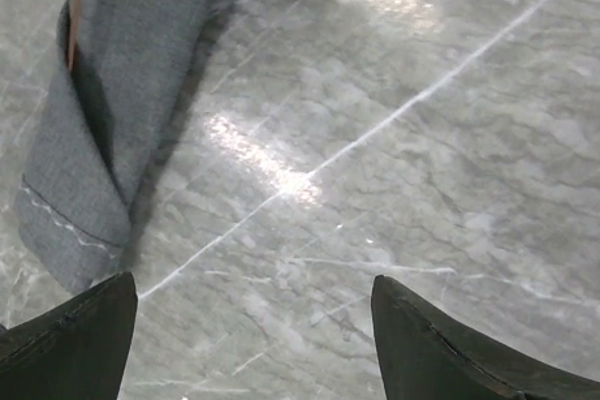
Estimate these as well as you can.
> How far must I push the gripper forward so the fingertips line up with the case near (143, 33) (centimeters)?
18.8 cm.
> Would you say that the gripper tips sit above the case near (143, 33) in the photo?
No.
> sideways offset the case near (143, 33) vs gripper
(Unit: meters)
Left 0.067 m.
